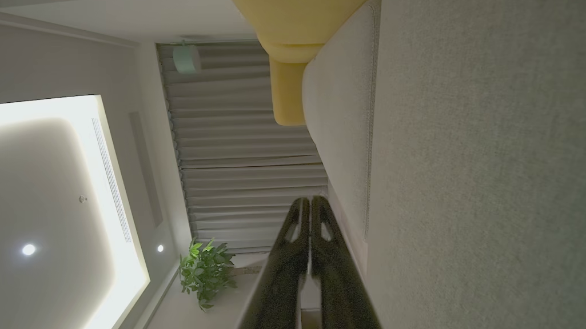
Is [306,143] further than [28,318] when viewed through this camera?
Yes

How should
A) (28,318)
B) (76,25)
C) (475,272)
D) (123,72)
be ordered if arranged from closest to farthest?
(475,272) → (28,318) → (76,25) → (123,72)

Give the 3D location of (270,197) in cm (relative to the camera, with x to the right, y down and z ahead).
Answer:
(-33.0, 48.8, 408.6)

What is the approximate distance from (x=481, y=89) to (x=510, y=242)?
8.7 centimetres

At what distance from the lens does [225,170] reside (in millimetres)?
3986

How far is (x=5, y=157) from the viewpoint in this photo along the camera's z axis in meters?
1.927

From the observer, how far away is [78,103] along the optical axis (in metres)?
2.607

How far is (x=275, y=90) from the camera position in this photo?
2.878 meters

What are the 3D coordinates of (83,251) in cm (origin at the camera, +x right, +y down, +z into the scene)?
(-191.6, 79.2, 258.3)

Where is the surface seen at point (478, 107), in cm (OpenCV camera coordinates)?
(11.0, -3.4, 16.3)

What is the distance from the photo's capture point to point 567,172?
11.0cm

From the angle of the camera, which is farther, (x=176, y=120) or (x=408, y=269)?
(x=176, y=120)

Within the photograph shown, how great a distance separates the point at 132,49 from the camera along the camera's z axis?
3509 mm

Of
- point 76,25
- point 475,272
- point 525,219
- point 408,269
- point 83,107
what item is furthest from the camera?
point 83,107

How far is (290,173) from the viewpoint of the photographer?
3988mm

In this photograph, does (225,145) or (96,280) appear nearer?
(96,280)

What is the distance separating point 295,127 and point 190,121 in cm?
138.8

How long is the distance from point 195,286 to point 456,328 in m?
3.696

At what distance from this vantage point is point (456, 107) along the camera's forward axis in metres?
0.184

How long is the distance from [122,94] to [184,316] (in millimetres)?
2614

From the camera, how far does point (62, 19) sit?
207.0 centimetres

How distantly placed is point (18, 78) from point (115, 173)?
49.29 inches

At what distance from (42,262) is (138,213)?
52.58 inches
